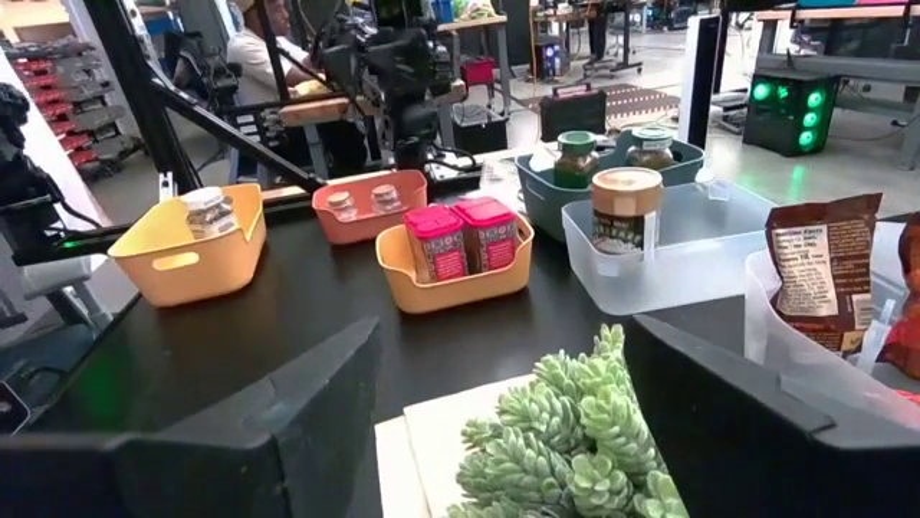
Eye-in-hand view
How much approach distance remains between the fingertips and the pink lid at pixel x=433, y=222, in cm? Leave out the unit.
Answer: 34.4
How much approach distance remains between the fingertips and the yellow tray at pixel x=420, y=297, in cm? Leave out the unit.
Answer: 31.2
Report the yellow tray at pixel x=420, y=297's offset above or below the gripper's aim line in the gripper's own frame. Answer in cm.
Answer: 13.6 down
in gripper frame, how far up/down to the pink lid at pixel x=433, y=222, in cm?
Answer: 7.1 down
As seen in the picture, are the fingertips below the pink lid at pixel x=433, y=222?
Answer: yes
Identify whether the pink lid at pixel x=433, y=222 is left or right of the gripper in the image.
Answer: left
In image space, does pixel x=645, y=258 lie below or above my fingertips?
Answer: above
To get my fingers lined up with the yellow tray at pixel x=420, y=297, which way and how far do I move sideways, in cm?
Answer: 5.0 left
